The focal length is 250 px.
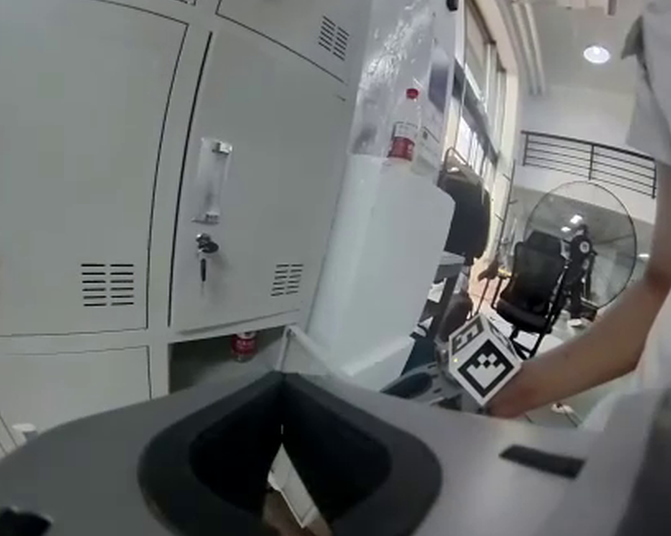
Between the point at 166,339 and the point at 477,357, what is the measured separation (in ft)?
1.38

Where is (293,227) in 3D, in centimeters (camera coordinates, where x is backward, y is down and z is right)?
(-41.9, -7.0, -7.1)

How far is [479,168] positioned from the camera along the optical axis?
3261mm

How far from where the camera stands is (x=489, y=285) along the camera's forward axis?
2320 millimetres

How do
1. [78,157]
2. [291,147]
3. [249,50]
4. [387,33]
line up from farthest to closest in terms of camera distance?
[387,33], [291,147], [249,50], [78,157]

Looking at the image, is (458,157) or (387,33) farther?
(458,157)

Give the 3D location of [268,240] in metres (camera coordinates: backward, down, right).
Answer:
(-0.390, -0.044, -0.107)

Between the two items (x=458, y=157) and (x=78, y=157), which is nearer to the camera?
(x=78, y=157)

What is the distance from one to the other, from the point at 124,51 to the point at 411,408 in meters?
0.39

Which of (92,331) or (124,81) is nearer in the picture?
(124,81)

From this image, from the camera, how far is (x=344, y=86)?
15.61 inches

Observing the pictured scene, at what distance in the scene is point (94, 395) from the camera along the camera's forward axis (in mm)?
248

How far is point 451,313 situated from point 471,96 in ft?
8.42

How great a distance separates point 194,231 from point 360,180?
0.32m

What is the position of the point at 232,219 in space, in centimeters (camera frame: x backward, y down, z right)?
(-32.9, -7.0, -14.5)

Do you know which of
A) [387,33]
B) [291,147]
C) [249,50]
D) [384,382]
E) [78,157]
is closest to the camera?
[78,157]

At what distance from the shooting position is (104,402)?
0.861ft

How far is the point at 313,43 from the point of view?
32.0 centimetres

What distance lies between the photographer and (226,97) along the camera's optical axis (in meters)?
0.26

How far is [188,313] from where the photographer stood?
12.61 inches

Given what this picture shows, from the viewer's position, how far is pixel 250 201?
0.34 meters

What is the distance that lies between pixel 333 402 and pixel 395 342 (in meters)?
0.78

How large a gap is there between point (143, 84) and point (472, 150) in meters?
3.66
